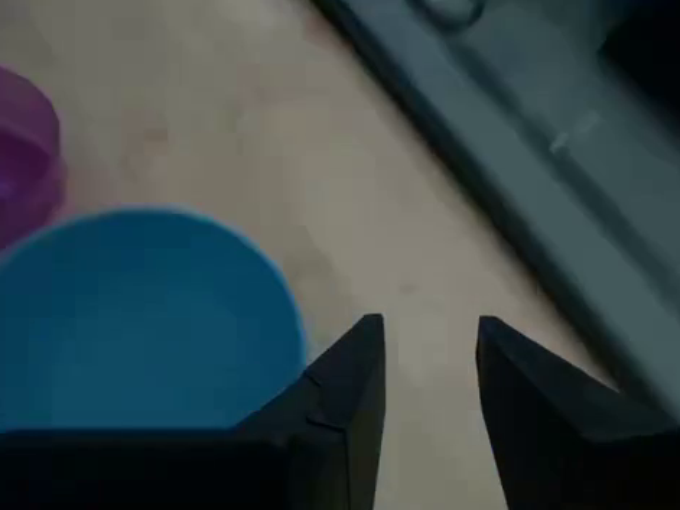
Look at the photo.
Q: How far into the scene is the point at 540,465, counting from the camera, in centimetres?
A: Roughly 6.6 centimetres.
Q: How far off is the blue bowl seen at 109,334 from whoever took this picture, in centimetres? If something is missing from the image, reply "missing".
A: Roughly 25.9 centimetres.
